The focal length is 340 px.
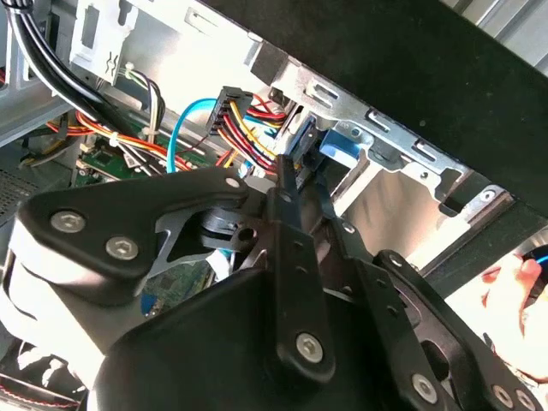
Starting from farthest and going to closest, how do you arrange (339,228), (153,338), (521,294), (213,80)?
(521,294)
(213,80)
(339,228)
(153,338)

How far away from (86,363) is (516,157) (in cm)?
14.7

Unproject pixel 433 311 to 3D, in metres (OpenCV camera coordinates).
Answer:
(0.048, 0.032, 0.100)

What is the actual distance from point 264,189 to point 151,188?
4.4 cm

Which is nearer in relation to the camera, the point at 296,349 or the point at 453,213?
the point at 296,349

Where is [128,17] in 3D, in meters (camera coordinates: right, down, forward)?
(-0.096, -0.123, 0.222)

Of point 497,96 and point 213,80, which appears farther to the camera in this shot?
point 213,80

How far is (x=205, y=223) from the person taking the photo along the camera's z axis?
4.34 inches

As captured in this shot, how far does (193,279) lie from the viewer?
42.3 centimetres

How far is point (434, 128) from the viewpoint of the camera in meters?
0.12

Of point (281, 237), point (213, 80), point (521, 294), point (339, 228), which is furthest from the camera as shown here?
point (521, 294)

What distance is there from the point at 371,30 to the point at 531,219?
10.1 centimetres

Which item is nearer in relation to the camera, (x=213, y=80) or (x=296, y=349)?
(x=296, y=349)

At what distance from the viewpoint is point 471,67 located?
109 mm

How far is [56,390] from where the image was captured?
326mm

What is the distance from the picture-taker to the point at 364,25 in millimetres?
105

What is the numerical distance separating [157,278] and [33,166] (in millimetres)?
187

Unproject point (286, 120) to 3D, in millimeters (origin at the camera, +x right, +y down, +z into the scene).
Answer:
(8, -50, 203)

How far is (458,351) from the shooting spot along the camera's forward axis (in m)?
0.09

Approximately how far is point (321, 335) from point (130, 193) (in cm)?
5.8

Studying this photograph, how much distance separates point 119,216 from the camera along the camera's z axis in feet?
0.26

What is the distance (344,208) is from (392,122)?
0.182 feet

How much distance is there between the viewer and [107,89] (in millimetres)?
301
